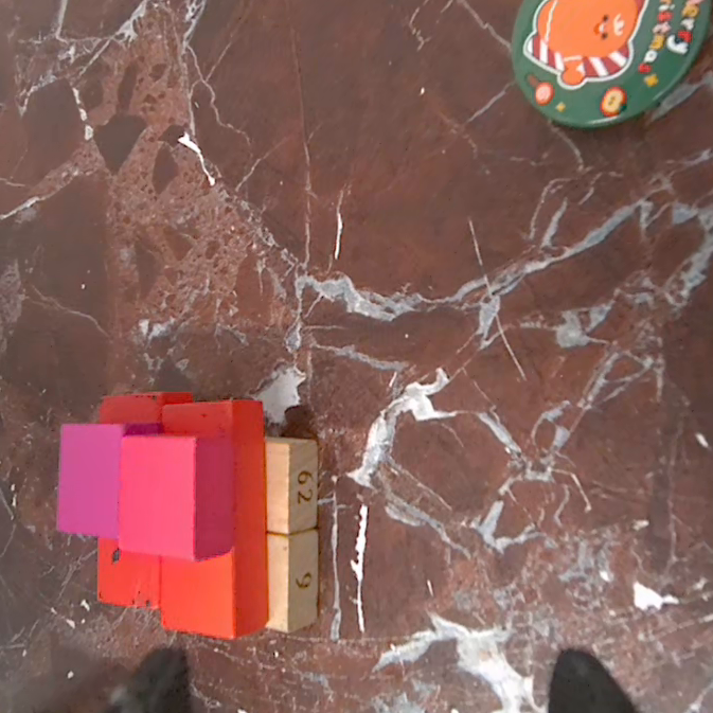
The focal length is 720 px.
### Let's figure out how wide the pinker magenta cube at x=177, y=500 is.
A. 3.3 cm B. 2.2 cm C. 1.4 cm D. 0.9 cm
A

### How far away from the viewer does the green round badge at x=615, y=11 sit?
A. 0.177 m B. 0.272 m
A

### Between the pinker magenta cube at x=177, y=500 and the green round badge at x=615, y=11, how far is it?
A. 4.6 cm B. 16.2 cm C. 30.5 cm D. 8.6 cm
B

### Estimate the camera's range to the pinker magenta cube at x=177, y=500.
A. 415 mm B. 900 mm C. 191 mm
C

